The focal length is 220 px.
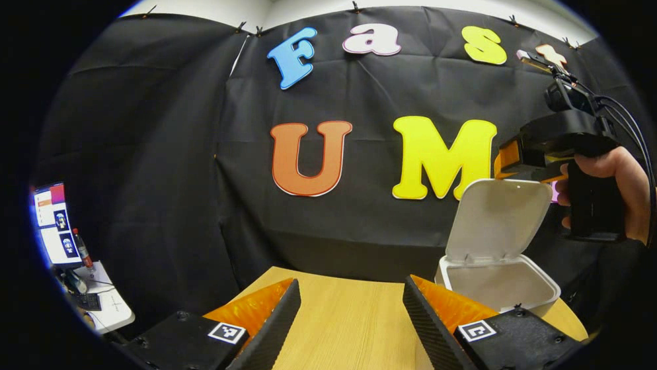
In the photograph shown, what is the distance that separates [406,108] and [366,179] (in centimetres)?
29.0

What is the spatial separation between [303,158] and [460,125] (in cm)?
54.4

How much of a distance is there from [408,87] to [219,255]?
3.540 feet

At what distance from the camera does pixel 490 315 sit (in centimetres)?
6.2

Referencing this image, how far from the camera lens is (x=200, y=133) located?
770 millimetres

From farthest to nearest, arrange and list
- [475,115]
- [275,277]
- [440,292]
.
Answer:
1. [275,277]
2. [475,115]
3. [440,292]

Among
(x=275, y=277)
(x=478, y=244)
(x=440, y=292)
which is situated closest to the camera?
(x=440, y=292)

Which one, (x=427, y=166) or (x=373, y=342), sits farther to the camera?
(x=427, y=166)

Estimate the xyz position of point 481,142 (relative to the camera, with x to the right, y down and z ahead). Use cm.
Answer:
(47.1, -15.9, 52.2)

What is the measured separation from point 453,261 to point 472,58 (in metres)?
0.78

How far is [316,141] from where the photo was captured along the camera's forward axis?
72.1cm

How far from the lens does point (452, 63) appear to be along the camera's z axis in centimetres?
54.0

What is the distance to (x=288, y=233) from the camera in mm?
744

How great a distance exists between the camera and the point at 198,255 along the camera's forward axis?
74.3cm

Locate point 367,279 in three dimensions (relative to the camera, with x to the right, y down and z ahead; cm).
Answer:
(13.0, 37.7, 66.4)

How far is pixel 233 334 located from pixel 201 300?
993mm

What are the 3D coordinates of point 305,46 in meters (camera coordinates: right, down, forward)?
(-0.128, -0.693, 0.742)

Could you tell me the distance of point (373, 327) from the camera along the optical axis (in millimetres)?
412

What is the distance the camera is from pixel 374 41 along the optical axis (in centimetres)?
64.0

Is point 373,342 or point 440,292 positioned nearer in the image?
point 440,292

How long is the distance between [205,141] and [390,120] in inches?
29.63

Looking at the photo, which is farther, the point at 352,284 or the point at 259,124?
the point at 259,124

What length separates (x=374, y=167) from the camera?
2.130 ft
